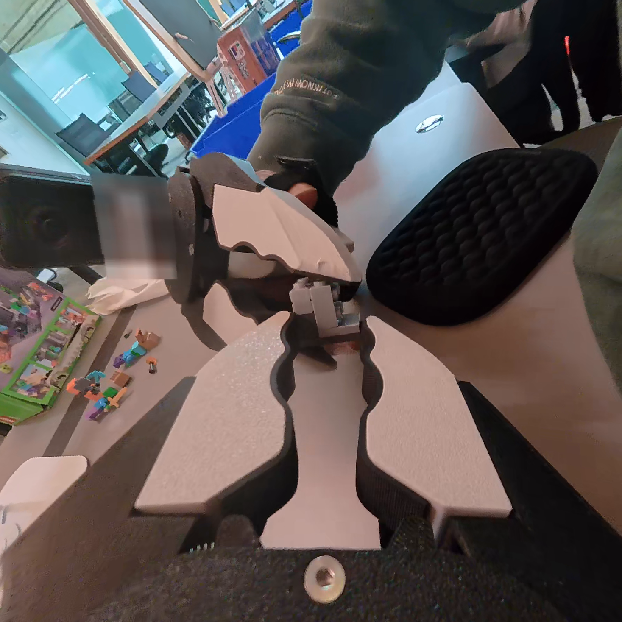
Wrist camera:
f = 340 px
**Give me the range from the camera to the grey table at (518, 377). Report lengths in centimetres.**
19

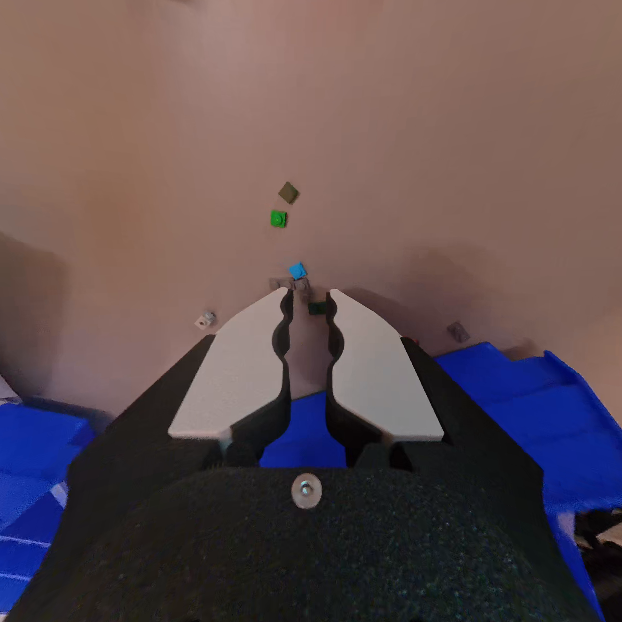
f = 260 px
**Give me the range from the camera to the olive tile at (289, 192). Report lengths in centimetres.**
14

